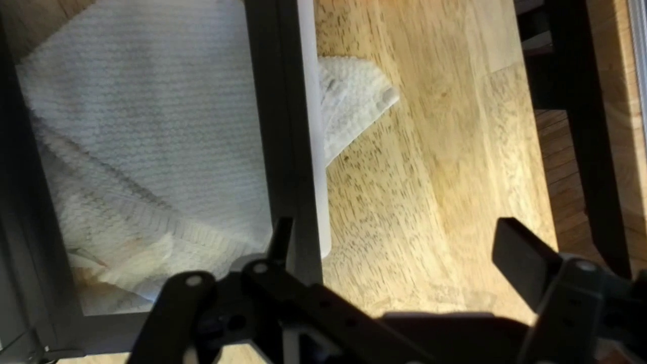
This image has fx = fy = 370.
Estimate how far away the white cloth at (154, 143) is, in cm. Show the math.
Physical size ~ 13.5 cm
Edge pixels: (46, 173), (257, 116)
Apparent size = sqrt((257 - 46)**2 + (173 - 116)**2) = 219 px
Distance = focal length * physical size / apparent size = 370 * 13.5 / 219 = 22.8 cm
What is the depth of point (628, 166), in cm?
42.4
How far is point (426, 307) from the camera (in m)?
0.330
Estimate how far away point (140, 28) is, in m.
0.219
